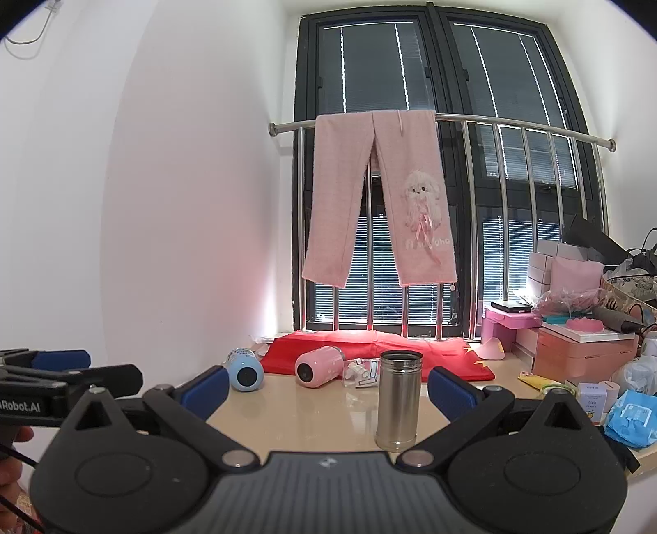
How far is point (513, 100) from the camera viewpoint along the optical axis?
1.023 metres

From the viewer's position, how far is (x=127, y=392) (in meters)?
0.145

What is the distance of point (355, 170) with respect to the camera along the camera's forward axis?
104.6 centimetres

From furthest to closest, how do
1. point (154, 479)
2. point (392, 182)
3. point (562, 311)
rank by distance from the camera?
1. point (392, 182)
2. point (562, 311)
3. point (154, 479)

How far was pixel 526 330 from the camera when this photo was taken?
801 millimetres

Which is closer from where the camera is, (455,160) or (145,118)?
(145,118)

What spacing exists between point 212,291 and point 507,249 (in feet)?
3.365

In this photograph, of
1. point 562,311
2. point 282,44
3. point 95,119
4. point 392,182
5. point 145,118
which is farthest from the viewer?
point 282,44

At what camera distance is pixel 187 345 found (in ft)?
2.349

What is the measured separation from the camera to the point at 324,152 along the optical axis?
1.059m

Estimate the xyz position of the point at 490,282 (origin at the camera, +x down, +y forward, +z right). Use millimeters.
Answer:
(-60, 1112, 651)

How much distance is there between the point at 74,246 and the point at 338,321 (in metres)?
0.976

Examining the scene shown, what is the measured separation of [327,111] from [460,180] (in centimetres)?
68.6

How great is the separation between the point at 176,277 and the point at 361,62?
1324 mm

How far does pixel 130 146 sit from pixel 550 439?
714 millimetres

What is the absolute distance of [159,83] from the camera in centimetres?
50.3

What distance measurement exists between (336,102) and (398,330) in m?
1.072

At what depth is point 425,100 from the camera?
3.703 ft

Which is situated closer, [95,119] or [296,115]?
[95,119]

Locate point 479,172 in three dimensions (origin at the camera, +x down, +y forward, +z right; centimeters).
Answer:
(-51.4, 107.2, 61.9)

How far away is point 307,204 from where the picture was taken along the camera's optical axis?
1181 millimetres

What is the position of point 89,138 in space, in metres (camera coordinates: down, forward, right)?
(-0.289, 0.367, -0.435)

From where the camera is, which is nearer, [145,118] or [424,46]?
[145,118]
